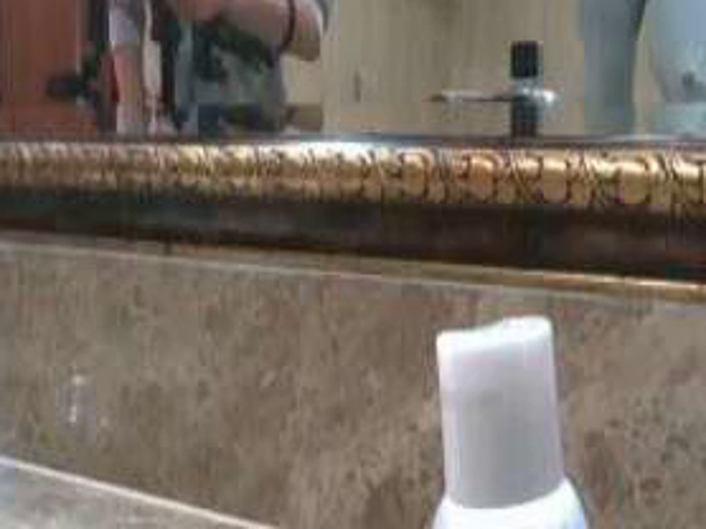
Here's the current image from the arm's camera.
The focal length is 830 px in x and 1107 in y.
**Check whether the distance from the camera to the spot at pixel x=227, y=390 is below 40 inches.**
yes

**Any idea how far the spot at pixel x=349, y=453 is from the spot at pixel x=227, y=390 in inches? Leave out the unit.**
3.6

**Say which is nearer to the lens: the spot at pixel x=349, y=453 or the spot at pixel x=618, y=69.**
spot at pixel x=349, y=453

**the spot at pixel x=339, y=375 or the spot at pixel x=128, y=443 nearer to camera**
spot at pixel x=339, y=375

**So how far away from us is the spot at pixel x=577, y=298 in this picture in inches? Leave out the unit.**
16.0

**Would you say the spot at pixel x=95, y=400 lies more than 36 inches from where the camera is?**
no

